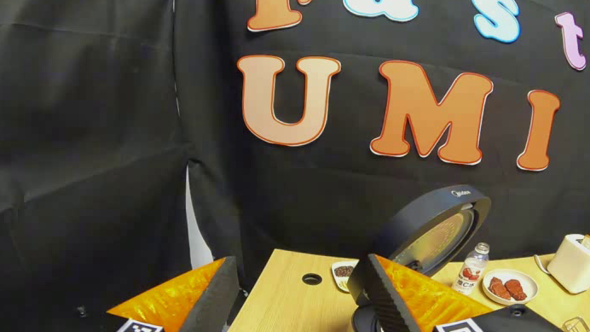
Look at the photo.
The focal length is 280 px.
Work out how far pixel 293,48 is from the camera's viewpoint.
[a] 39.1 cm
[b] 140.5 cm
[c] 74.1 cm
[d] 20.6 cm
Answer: c
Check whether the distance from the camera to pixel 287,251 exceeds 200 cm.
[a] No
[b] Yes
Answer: a
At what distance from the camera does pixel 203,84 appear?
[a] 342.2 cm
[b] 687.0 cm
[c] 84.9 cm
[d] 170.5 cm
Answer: c
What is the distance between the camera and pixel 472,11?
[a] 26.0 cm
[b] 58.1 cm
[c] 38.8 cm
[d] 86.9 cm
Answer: b
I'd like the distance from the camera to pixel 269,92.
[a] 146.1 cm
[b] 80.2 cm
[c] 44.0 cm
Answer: b
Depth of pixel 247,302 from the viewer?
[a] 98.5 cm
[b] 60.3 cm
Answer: b
